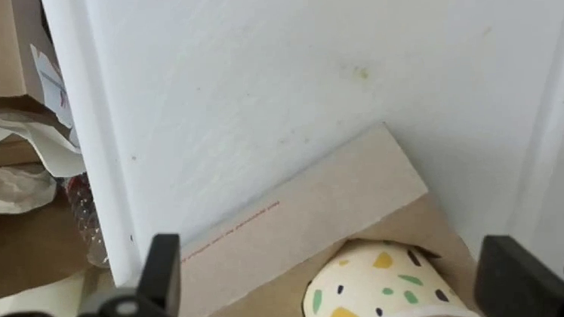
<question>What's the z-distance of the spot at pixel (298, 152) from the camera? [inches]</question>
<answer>12.9</answer>
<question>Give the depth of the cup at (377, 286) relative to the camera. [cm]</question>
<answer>26.7</answer>
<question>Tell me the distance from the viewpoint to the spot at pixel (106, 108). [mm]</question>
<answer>296</answer>
